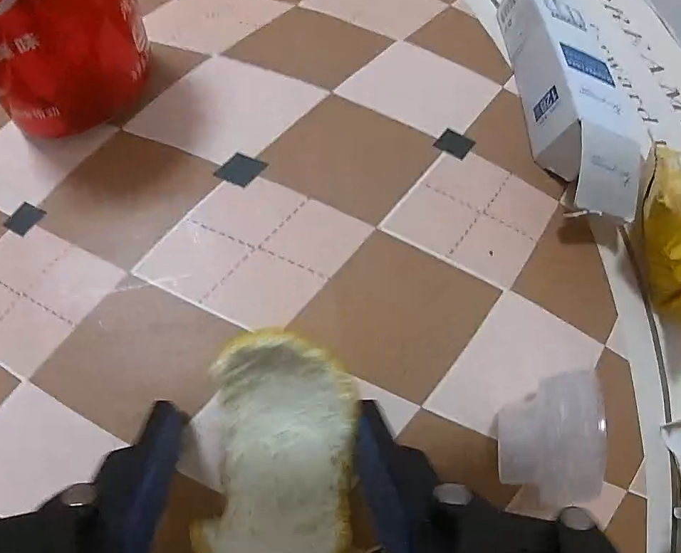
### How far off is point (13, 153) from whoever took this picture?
135 millimeters

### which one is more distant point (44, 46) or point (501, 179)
point (501, 179)

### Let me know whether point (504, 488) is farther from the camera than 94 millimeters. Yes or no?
yes

